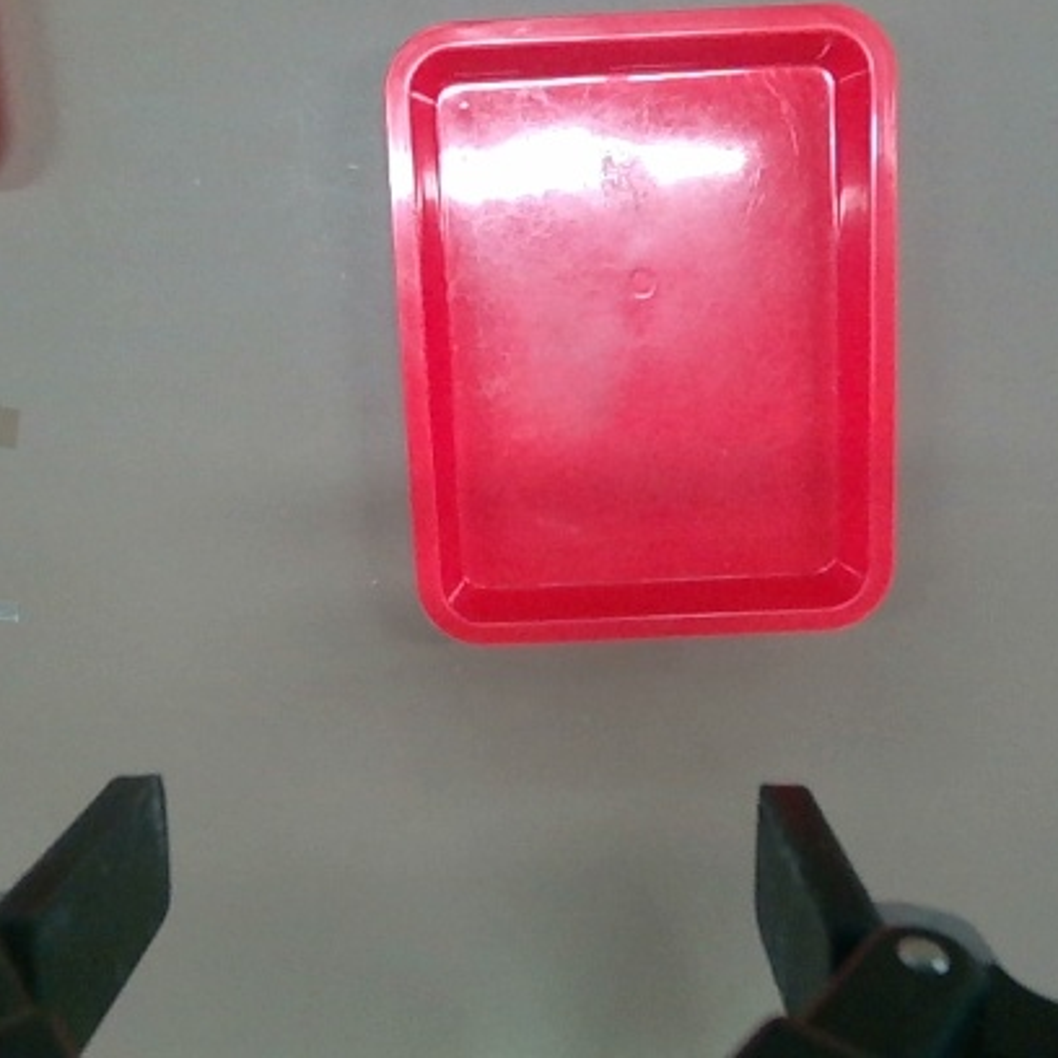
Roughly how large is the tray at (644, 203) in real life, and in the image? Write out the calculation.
Actual span ≈ 32.8 cm
Opposite edges: (637, 15), (668, 634)
Span in pixels = √((668 − 637)² + (634 − 15)²) = 620 px
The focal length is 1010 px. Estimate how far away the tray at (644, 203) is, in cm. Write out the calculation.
Depth = focal length × actual span ÷ span in pixels = 1010 × 32.8 ÷ 620 = 53.4 cm
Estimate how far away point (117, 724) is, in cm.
60.3
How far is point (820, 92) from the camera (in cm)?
53.5
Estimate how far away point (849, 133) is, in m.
0.529
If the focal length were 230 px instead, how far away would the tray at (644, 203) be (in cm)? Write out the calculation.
Depth = focal length × actual span ÷ span in pixels = 230 × 32.8 ÷ 620 = 12.2 cm
